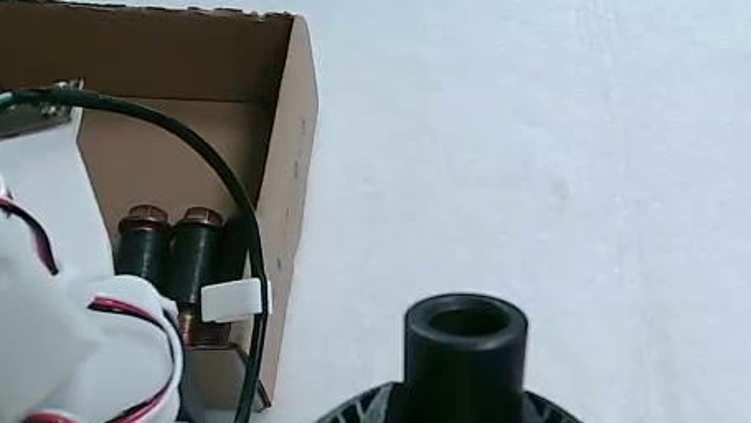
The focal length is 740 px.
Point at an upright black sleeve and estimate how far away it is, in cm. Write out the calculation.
Position in the image: (464, 369)
Opposite edges: (402, 414), (524, 420)
Apparent span = √((524 − 402)² + (420 − 414)²) = 122 px
True span ≈ 2.2 cm
Distance from the camera = focal length × true span ÷ apparent span = 740 × 2.2 ÷ 122 = 13.3 cm
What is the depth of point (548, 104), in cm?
37.2
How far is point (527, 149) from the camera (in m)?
0.353
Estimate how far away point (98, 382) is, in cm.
15.8
